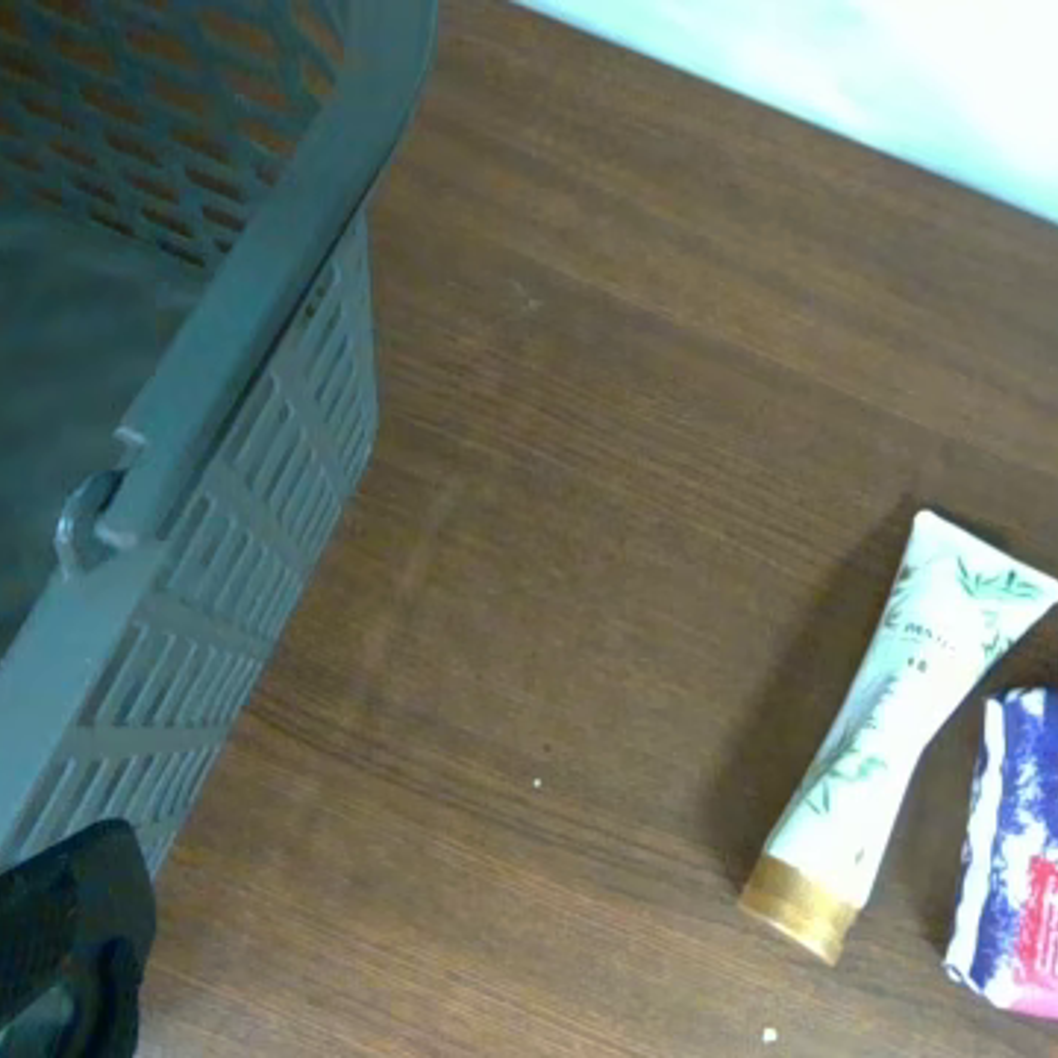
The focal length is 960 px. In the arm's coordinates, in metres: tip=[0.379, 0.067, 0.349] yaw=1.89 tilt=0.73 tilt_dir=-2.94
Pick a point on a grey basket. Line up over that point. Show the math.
Grey basket: at (33, 392)
Going straight down, the gripper lands at: (541, 807)
Offset right in the image ~ -0.234 m
Offset up in the image ~ 0.176 m
Image right, in the arm's axes = (cos(yaw), sin(yaw)) = (cos(1.89), sin(1.89)) = (-0.314, 0.949)
Image up, in the arm's axes = (-sin(yaw), cos(yaw)) = (-0.949, -0.314)
Move = offset right * image right + offset up * image up = -0.234 * (-0.314, 0.949) + 0.176 * (-0.949, -0.314) = (-0.094, -0.277) m
Goal = tip + move = (0.379, 0.067) + (-0.094, -0.277) = (0.285, -0.210) m
Length of the move = sqrt((-0.094)**2 + (-0.277)**2) = 0.293 m
Lined up to begin with (within 0.02 m)? 0.293 >= 0.02, so no
